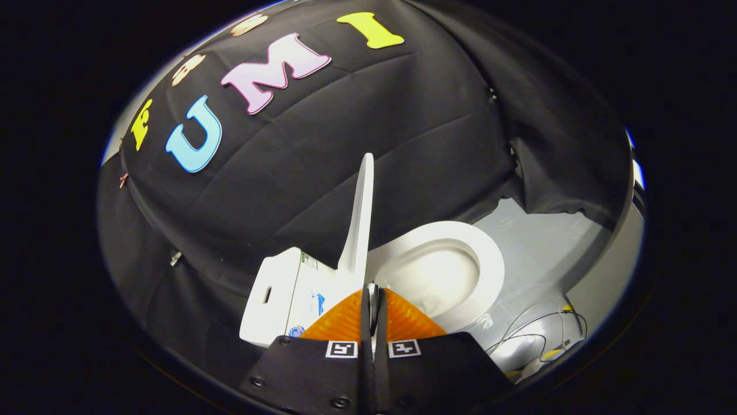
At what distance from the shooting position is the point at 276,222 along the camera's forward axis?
69.9cm

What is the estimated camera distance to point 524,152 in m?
0.659

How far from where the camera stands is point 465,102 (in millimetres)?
567

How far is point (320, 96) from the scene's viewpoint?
0.490 metres

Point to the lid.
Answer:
(360, 213)

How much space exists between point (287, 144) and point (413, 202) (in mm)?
552

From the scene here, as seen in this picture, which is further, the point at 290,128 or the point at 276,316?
the point at 290,128

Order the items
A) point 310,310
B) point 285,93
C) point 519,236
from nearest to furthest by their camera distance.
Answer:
point 310,310 < point 285,93 < point 519,236

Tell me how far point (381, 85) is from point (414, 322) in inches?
28.05

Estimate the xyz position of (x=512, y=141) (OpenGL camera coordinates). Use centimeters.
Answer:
(69.4, 42.2, -68.2)

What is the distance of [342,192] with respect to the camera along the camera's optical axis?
69.1 centimetres

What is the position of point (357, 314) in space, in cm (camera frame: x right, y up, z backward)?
(-1.0, -7.0, -10.0)

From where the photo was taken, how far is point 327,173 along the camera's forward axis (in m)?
0.643

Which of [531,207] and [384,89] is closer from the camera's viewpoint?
[384,89]

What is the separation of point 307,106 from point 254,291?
693 mm

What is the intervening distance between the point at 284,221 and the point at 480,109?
0.990 meters

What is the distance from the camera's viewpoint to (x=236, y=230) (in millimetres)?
677

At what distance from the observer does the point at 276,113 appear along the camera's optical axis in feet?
1.607
